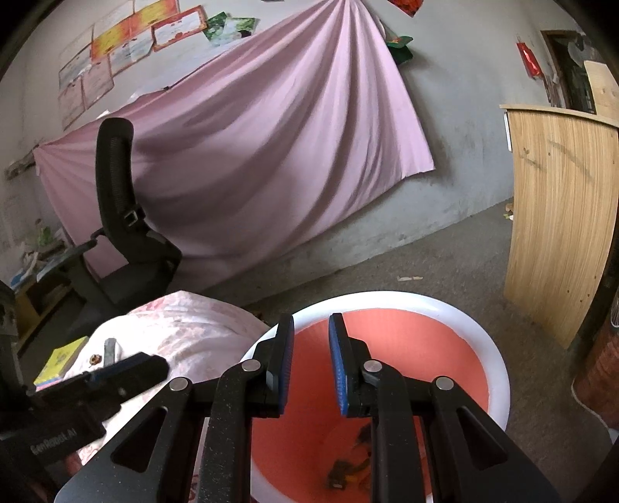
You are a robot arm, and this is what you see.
Point 183,266 sits 995mm from the camera.
Point 213,279 sits 1065mm from the camera.
Point 171,214 sits 909mm from the camera.
Point 152,202 sits 854mm from the camera.
Point 351,266 sits 1276mm from the camera.
Point 500,260 sits 920mm from the camera.
The distance from the camera to point 380,279 is 1124mm.
Between point 152,202 and point 183,266, the distance is 327mm.
